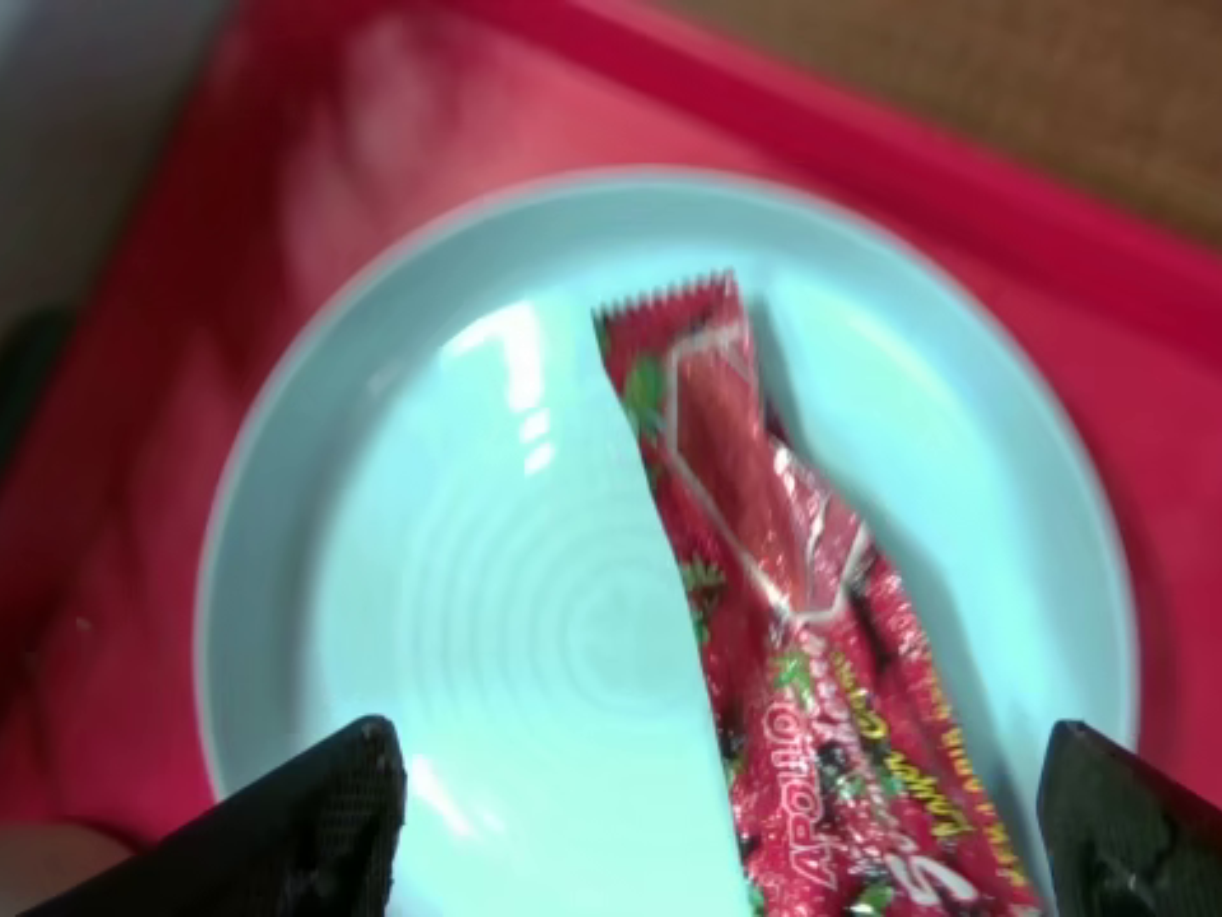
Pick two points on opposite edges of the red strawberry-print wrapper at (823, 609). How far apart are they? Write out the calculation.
Real span ≈ 4.0 cm
Edges: (702, 661), (899, 578)
Apparent span = √((899 - 702)² + (661 - 578)²) = 214 px
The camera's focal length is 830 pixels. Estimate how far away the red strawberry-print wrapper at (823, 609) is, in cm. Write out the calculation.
Distance from the camera = focal length × real span / apparent span = 830 × 4.0 / 214 = 15.5 cm
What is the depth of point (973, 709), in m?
0.154
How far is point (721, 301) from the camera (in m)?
0.161
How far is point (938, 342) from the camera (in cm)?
14.9
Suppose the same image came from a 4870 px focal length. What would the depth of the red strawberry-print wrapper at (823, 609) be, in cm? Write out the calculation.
Distance from the camera = focal length × real span / apparent span = 4870 × 4.0 / 214 = 91.0 cm
